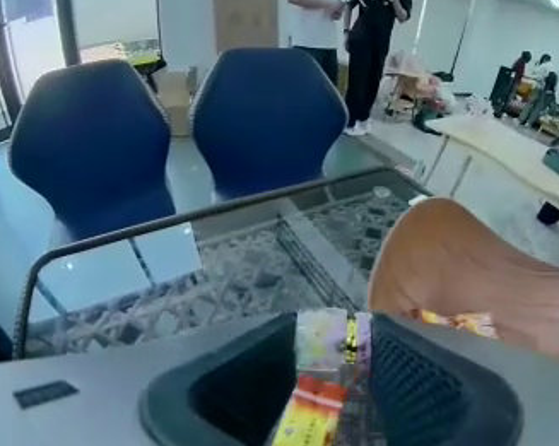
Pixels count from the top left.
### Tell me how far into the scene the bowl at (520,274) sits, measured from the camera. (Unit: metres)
About 0.208 metres

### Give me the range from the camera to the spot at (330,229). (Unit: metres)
About 0.373 metres

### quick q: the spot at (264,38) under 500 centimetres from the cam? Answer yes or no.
Yes

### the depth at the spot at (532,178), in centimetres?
About 83.3 centimetres

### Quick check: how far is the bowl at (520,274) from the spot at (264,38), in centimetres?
About 299.5 centimetres

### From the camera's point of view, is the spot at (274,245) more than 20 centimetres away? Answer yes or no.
Yes

